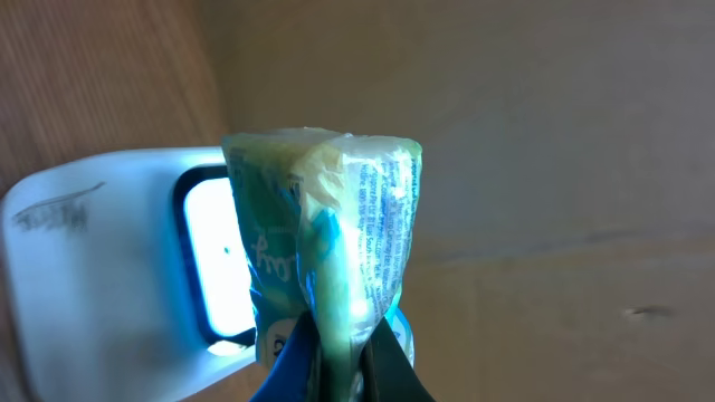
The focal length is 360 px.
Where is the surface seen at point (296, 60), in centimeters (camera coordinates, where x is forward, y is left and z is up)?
(25.4, 4.1, 9.8)

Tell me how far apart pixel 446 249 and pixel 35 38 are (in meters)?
0.241

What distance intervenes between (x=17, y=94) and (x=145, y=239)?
9.3cm

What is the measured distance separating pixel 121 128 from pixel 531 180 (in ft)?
0.748

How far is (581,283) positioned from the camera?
207mm

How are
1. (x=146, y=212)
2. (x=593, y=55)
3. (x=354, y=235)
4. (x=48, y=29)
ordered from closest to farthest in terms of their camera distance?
(x=354, y=235) < (x=146, y=212) < (x=48, y=29) < (x=593, y=55)

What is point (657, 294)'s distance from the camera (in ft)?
0.635

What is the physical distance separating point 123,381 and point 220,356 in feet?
0.110

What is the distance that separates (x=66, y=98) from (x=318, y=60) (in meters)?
0.145

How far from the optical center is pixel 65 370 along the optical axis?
0.136m

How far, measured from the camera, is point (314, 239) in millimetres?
69

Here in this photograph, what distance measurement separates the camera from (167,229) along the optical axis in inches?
5.10

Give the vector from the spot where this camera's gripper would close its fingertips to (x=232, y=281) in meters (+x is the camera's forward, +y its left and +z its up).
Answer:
(0.051, 0.049, 0.002)

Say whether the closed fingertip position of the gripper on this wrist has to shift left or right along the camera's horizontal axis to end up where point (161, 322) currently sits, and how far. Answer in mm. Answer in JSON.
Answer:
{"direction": "left", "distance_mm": 68}

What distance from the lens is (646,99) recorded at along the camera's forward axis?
18.3cm

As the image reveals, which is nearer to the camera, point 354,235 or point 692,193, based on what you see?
point 354,235

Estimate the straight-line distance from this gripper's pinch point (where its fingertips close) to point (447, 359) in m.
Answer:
0.181

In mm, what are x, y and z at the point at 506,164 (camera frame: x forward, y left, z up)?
(213, -90, 21)

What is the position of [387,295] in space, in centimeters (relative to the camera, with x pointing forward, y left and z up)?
(7.9, -0.7, -2.1)

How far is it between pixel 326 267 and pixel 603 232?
0.632 ft

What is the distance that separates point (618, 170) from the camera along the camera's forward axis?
19.2 centimetres

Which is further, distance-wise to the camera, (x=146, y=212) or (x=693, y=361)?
(x=693, y=361)

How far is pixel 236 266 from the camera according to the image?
0.148m

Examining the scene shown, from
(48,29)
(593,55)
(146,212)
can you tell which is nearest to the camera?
(146,212)

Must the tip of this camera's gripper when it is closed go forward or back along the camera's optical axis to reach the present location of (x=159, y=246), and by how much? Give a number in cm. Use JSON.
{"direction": "forward", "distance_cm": 3.3}

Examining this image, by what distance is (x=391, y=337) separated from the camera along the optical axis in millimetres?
77

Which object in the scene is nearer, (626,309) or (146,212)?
(146,212)
